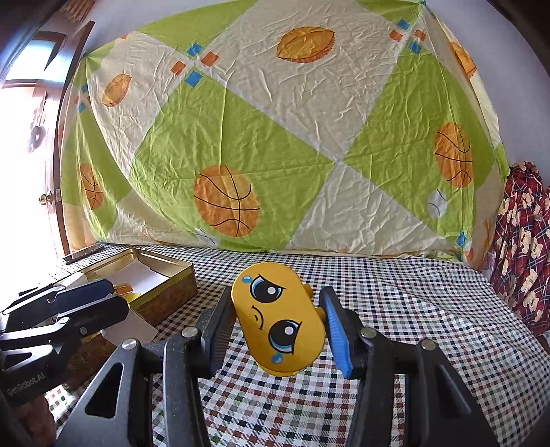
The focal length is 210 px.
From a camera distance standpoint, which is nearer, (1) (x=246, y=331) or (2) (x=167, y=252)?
(1) (x=246, y=331)

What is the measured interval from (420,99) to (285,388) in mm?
582

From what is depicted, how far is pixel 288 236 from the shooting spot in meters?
0.453

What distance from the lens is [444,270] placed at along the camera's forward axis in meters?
0.332

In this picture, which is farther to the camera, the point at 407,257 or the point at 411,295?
the point at 407,257

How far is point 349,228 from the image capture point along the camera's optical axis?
431 mm

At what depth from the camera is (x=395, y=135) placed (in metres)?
0.361

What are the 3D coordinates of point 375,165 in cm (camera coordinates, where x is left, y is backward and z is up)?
(-20.2, -38.7, 14.6)

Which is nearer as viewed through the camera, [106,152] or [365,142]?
[365,142]

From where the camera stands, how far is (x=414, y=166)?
37.1 centimetres

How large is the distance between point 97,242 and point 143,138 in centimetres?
43.1

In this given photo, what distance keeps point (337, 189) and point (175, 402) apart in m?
0.425

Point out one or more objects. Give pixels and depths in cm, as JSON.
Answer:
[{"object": "yellow oval toy", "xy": [278, 322], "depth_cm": 9.5}]

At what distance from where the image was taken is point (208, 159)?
16.70 inches

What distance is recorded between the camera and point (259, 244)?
47.4 centimetres

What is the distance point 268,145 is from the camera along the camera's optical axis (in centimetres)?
40.4

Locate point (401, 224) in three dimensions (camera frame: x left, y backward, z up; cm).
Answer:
(-27.3, -40.8, 2.6)

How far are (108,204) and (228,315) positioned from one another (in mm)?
664
